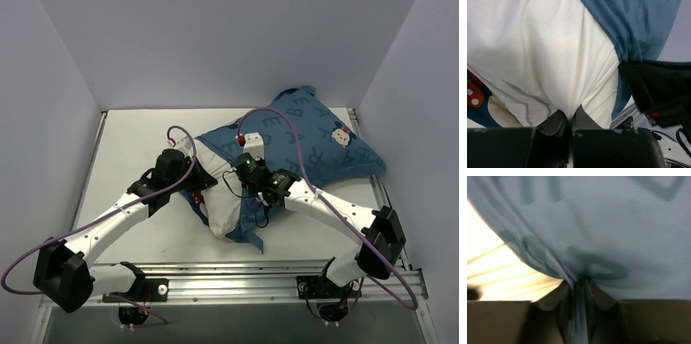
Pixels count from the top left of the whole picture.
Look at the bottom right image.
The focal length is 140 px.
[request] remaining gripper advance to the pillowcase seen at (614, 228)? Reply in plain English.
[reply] Depth-wise, along the approach, the pillowcase seen at (614, 228) lies in front of the fingers by 1.9 cm.
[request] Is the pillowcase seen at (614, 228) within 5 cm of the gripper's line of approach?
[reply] no
